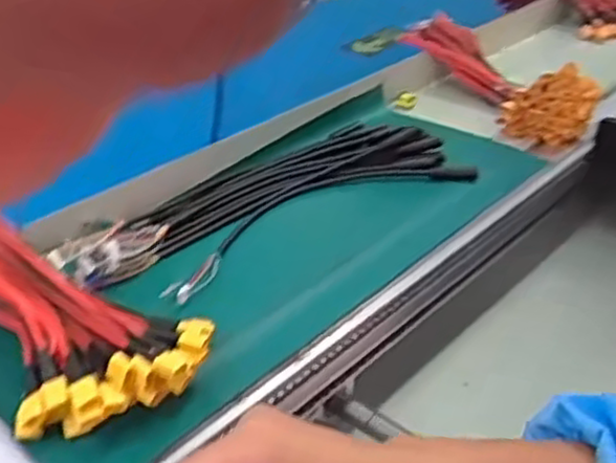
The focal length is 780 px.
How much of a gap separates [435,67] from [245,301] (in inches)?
19.47

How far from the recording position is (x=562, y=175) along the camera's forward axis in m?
0.806

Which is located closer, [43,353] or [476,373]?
[43,353]

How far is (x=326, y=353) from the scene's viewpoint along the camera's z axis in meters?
0.585

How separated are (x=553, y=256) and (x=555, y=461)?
1.586 ft

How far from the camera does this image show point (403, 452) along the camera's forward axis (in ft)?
1.164

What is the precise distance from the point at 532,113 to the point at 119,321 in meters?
0.524

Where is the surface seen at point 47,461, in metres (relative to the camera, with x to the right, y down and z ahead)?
(-0.160, 0.141, 0.475)

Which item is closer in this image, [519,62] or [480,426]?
[480,426]

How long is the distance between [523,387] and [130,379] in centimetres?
39.8

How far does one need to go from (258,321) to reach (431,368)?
205 mm

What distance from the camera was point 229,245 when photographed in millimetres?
671

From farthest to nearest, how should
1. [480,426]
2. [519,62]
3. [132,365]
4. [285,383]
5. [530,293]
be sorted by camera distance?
[519,62] → [530,293] → [480,426] → [285,383] → [132,365]

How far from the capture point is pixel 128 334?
1.682 feet

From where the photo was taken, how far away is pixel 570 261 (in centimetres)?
83.3

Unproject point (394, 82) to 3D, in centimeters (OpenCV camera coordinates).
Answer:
(10.2, -17.7, 93.2)

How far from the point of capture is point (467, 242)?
2.344 feet

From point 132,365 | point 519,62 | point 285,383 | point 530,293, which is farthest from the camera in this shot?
point 519,62

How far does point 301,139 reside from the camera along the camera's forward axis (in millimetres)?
819

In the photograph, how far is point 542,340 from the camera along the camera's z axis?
2.489 ft

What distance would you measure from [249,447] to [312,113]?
0.553m

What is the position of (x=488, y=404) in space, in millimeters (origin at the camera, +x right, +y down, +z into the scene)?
(163, 156, 708)
